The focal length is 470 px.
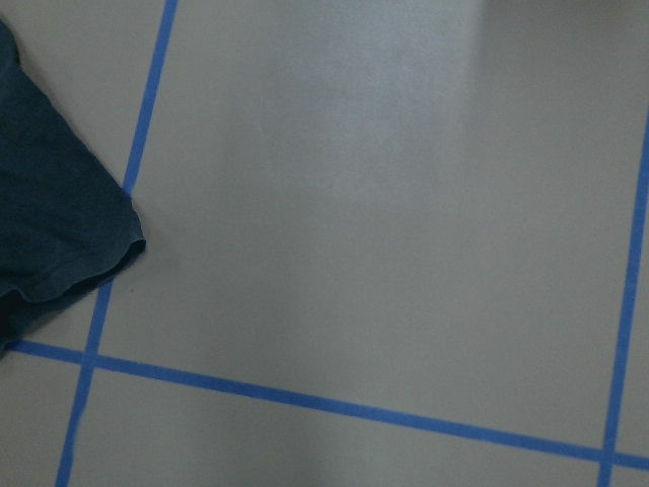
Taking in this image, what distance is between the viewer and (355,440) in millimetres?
353

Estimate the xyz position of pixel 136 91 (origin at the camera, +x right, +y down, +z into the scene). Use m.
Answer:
(-0.151, -0.119, 0.373)

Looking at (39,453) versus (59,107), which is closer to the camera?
(39,453)

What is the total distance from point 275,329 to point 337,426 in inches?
3.41

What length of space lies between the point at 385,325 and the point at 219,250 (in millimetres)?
141

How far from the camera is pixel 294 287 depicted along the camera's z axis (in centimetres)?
36.1

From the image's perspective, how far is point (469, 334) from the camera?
0.360 m

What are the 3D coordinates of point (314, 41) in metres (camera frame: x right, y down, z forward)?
(-0.009, -0.162, 0.377)

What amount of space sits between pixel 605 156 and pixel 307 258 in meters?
0.250

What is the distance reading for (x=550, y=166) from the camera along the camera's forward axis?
1.215ft

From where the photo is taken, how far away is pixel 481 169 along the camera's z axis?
1.213 feet

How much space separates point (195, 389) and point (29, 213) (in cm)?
18.7

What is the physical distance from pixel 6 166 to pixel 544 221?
0.423m

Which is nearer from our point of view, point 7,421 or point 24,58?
point 7,421

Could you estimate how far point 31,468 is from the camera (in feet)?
1.139

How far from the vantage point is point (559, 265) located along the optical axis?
14.36 inches

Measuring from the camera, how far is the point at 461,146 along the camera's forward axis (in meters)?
0.371

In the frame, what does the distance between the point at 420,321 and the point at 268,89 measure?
0.218 m

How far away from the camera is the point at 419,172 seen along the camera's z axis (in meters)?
0.369

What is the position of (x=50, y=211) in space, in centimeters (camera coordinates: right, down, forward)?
(-21.4, -2.4, 36.4)
